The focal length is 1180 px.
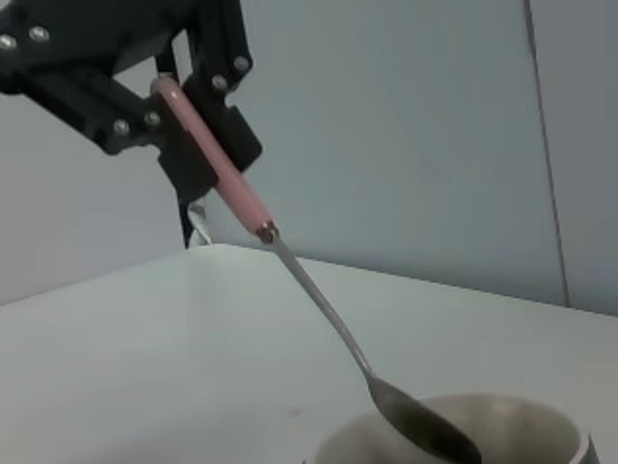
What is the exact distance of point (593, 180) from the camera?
2.269ft

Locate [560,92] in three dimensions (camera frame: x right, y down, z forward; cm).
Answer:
(14.7, -8.2, 69.4)

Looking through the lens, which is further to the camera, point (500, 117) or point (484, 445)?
point (500, 117)

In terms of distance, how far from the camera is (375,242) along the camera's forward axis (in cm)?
88.6

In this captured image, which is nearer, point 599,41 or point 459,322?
point 599,41

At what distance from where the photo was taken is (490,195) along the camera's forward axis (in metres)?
0.768

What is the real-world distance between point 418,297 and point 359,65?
0.171 metres

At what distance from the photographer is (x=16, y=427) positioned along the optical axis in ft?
2.206

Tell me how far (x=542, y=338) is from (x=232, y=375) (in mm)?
181

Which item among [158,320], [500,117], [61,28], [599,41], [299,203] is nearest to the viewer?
[61,28]

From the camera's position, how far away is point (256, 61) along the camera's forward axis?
958mm

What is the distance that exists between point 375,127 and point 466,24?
0.130 meters

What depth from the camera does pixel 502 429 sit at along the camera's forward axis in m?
0.363

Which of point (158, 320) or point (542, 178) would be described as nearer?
point (542, 178)

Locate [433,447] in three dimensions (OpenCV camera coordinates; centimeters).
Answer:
(3.7, 6.5, 36.5)

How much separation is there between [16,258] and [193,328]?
233 millimetres

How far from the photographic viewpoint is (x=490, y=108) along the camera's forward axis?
0.746 meters

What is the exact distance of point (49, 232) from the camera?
39.12 inches

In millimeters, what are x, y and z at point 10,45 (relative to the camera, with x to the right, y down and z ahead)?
(-92, -58, 359)

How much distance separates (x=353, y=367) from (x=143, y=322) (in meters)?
0.219

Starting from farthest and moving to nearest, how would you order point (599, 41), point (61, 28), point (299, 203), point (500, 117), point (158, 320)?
point (299, 203)
point (158, 320)
point (500, 117)
point (599, 41)
point (61, 28)

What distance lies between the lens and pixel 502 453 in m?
0.361

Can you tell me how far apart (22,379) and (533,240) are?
1.106ft
